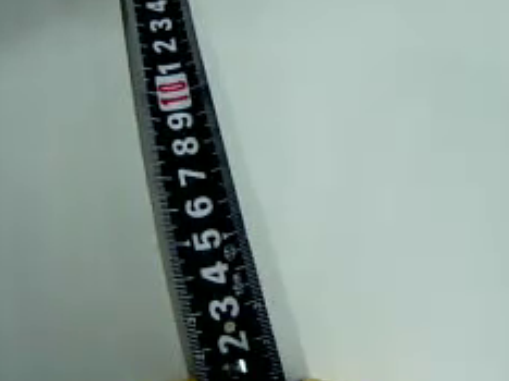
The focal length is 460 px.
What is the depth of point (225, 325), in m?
0.12
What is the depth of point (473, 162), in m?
0.15
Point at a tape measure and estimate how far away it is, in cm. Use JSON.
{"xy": [209, 266], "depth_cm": 12.7}
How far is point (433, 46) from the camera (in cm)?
16.4
